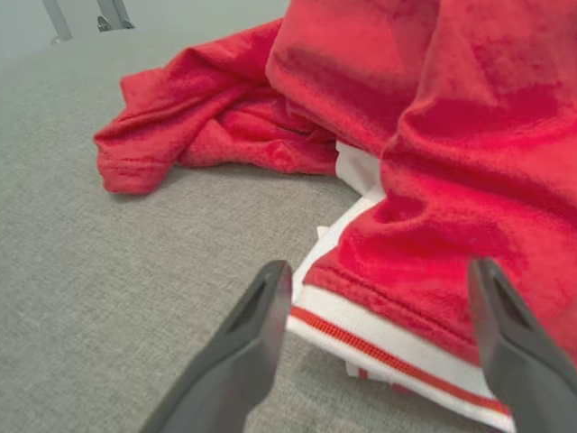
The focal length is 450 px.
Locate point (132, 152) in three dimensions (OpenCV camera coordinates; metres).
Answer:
(-0.079, -0.032, 0.245)

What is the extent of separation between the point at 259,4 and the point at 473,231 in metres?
0.764

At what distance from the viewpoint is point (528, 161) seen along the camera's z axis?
10.9 centimetres

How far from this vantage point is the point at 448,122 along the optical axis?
0.118 m

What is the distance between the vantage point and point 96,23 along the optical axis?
1.023 metres

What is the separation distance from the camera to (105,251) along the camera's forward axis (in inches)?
8.88

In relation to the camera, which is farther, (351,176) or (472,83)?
(351,176)

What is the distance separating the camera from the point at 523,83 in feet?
0.369

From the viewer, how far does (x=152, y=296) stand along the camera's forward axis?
0.198 meters

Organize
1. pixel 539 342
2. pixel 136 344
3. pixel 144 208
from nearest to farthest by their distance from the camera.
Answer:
1. pixel 539 342
2. pixel 136 344
3. pixel 144 208

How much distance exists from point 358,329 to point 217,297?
8.4cm

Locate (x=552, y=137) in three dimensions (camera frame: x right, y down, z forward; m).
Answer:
(0.072, -0.022, 0.113)

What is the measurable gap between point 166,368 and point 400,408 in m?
0.087

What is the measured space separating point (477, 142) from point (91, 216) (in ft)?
0.660

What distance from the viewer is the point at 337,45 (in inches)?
7.14

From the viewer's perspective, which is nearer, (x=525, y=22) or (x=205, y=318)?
(x=525, y=22)

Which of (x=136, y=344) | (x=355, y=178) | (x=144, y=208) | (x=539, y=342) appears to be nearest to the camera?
(x=539, y=342)

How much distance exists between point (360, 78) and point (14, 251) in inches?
7.35

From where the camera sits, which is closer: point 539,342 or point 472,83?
point 539,342

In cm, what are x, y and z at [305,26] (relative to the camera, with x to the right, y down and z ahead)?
(0.8, -8.1, 19.3)

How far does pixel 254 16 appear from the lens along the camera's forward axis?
2.617 ft

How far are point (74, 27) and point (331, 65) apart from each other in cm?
95.7

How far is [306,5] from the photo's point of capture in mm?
193
